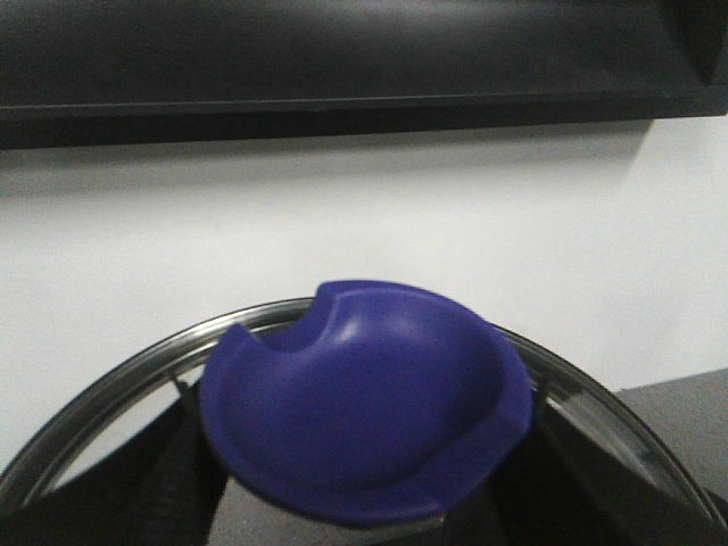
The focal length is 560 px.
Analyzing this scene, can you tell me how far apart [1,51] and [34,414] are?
0.27 m

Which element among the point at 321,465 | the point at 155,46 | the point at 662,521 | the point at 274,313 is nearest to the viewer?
the point at 662,521

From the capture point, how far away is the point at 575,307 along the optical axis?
1.758ft

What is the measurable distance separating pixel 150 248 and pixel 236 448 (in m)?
0.33

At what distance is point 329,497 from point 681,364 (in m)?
0.65

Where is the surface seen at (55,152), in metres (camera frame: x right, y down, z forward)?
(-0.189, -0.060, 0.345)

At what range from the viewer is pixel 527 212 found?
47.7cm

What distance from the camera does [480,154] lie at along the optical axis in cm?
44.2

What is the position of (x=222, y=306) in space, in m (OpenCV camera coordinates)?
(-0.108, 0.042, 0.426)

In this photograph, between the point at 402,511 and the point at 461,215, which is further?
the point at 461,215

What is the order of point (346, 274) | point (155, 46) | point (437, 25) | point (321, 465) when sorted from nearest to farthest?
1. point (321, 465)
2. point (155, 46)
3. point (437, 25)
4. point (346, 274)

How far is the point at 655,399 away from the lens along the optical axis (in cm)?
58.8

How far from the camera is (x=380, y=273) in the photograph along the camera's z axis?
45.9cm

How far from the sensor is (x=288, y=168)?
1.303ft

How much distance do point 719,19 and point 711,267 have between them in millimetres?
280

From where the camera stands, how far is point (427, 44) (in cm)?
34.5

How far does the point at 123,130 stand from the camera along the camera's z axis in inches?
11.47

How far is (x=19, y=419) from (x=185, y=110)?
0.28m

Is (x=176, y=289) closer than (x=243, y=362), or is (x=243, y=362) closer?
(x=243, y=362)

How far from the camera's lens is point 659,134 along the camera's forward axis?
19.19 inches

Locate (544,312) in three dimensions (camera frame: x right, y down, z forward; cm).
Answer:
(16.8, 5.8, 52.6)

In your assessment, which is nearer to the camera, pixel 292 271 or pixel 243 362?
pixel 243 362

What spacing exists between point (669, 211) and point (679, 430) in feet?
0.70
